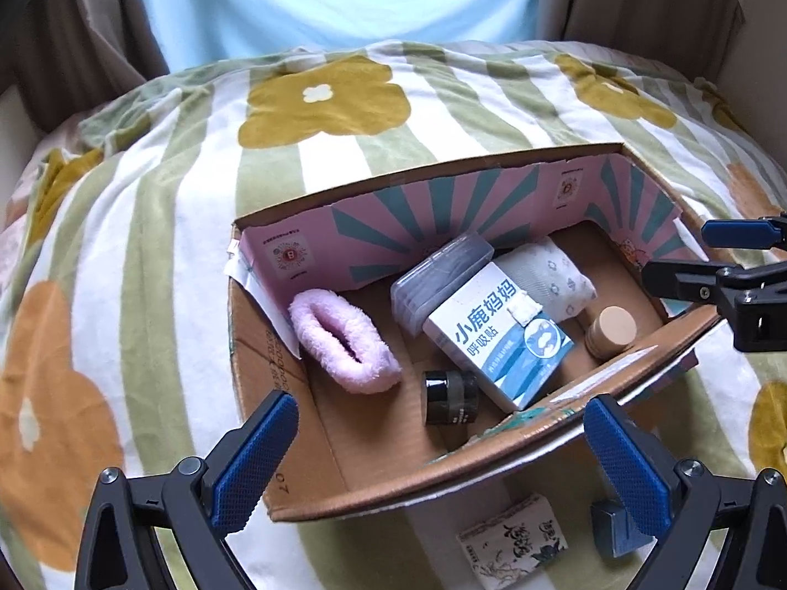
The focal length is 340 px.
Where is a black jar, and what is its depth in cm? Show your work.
Pixel: (450, 397)
Edge pixels: (424, 398), (479, 395)
Size in the image = sqrt((479 - 424)^2 + (398 - 395)^2) = 55 px
True size ≈ 3.3 cm
Distance from the camera = focal length * true size / size in the image = 340 * 3.3 / 55 = 20.4 cm
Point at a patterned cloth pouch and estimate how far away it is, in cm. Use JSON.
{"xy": [553, 281], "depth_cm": 24.2}
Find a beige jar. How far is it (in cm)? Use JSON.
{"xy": [611, 331], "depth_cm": 22.9}
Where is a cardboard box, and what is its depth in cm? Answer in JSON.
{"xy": [387, 491], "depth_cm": 10.9}
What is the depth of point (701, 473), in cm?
5.6
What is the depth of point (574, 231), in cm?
31.4
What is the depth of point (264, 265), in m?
0.203
